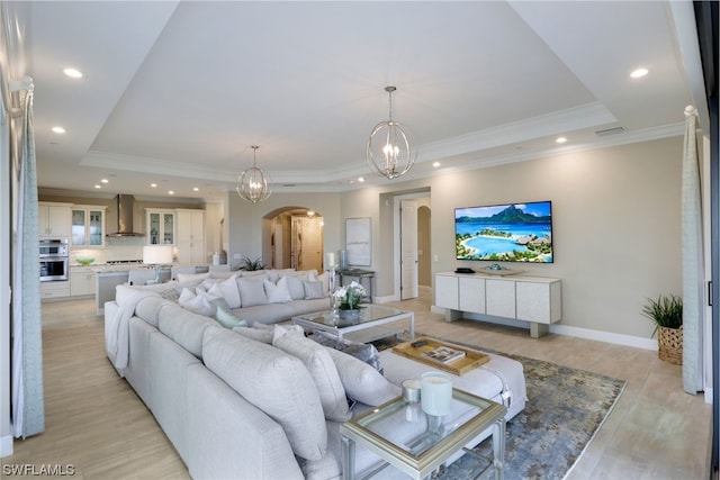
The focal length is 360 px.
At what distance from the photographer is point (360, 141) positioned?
5383mm

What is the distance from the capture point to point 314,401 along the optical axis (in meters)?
1.62

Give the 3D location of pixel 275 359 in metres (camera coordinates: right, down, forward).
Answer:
(-0.38, 0.53, 1.61)

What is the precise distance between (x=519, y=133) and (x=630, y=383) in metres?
3.10

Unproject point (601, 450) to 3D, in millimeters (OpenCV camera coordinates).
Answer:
(1618, 1411, 2404)

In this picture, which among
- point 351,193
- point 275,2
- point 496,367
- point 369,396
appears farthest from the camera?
point 351,193

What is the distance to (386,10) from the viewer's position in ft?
7.55

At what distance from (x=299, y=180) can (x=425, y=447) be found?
6.80 m

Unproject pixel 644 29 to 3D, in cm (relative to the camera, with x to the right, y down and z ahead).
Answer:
(179, -132, 225)

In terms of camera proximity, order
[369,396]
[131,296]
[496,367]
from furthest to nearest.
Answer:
[131,296]
[496,367]
[369,396]

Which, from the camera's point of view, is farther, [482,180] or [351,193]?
[351,193]

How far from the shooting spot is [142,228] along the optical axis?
10.0 metres

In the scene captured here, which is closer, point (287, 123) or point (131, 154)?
point (287, 123)

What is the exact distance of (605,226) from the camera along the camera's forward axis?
472cm

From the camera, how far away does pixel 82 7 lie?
6.51 feet

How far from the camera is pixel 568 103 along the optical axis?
156 inches

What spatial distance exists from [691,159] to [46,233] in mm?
11559

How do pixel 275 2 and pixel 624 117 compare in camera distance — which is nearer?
pixel 275 2

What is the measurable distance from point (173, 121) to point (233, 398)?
3.88 metres

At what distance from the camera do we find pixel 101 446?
8.21 ft

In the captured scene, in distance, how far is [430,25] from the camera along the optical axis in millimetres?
2477

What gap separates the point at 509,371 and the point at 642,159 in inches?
139

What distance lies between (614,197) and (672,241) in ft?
2.62
